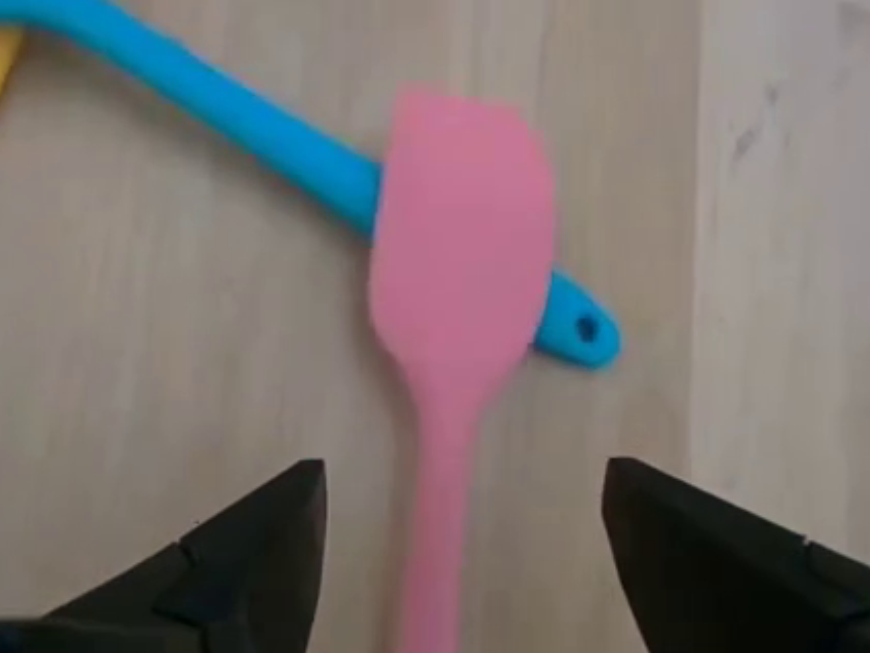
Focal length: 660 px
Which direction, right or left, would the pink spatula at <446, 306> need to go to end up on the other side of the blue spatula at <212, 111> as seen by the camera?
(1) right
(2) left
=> 2
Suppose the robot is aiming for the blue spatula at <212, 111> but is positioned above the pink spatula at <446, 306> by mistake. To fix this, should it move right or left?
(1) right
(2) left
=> 2
